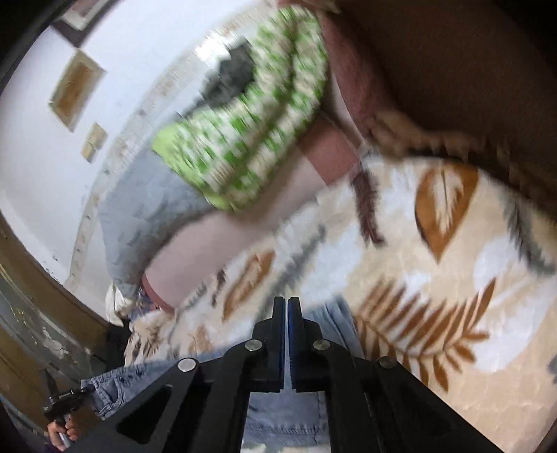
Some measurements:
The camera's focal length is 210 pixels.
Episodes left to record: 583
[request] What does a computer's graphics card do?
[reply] It renders the images that are shown on the screen.
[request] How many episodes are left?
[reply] 583 episodes
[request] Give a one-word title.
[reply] Fabrics
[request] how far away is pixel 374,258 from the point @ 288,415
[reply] Around 8.8 inches.
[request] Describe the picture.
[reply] A tilted view shows a bed or sofa with a leaf-patterned cover, some crumpled fabrics on it, and black gripper jaws at the bottom.
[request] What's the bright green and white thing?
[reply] It's a crumpled piece of patterned cloth.
